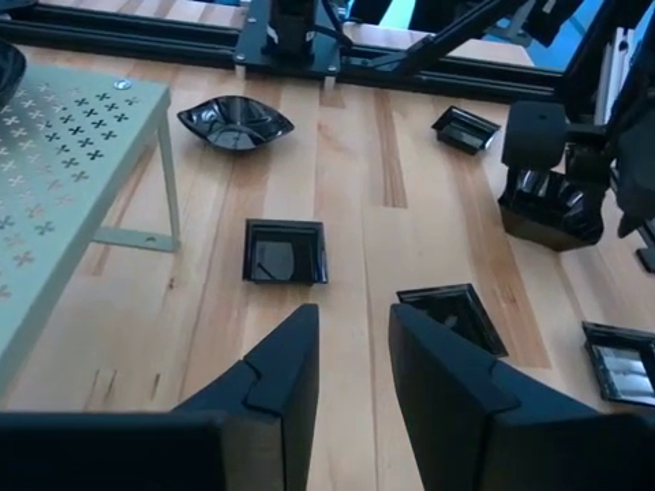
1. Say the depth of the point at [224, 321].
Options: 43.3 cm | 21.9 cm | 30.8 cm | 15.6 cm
30.8 cm
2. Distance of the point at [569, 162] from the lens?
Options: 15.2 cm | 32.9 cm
32.9 cm
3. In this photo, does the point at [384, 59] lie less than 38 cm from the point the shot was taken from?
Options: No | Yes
No
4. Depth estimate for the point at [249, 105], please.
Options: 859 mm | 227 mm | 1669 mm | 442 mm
442 mm
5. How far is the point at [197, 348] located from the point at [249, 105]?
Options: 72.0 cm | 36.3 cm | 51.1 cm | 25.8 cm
25.8 cm
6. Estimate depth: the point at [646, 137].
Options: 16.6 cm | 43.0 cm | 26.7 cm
26.7 cm
